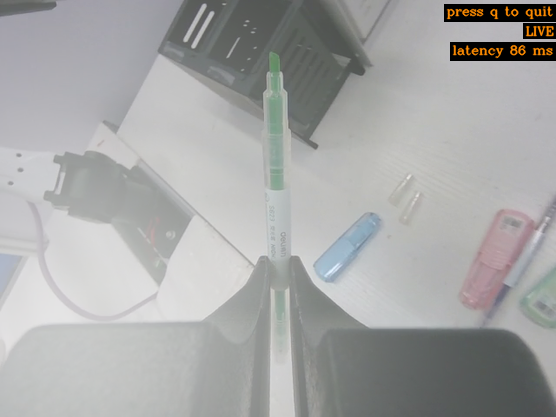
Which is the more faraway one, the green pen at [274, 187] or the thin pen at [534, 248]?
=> Farther: the thin pen
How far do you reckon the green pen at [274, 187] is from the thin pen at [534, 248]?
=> I'd say 25.0 centimeters.
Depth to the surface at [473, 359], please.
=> About 3.2 centimeters.
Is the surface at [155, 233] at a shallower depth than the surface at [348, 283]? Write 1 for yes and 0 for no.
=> 0
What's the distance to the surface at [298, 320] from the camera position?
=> 8.0 centimeters from the camera.
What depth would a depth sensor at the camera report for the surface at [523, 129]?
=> 29.0 centimeters or so.
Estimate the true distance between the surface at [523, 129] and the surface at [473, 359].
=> approx 33.1 centimeters
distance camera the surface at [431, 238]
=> The camera is 31.2 centimeters from the surface at [431, 238].
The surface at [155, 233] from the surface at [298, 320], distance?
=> It's about 47.3 centimeters.
